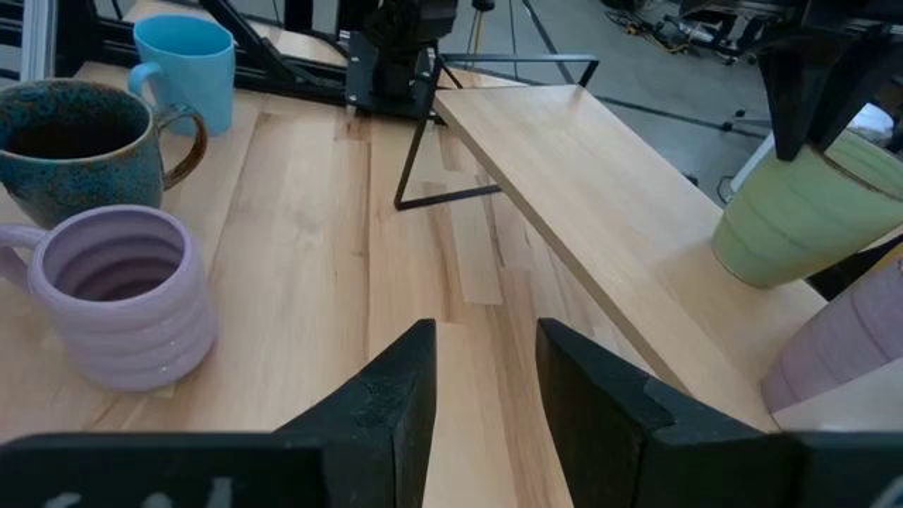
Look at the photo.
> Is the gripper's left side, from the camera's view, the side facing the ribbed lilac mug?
yes
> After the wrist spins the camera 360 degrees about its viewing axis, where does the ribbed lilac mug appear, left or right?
left
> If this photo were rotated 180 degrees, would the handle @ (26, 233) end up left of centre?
no
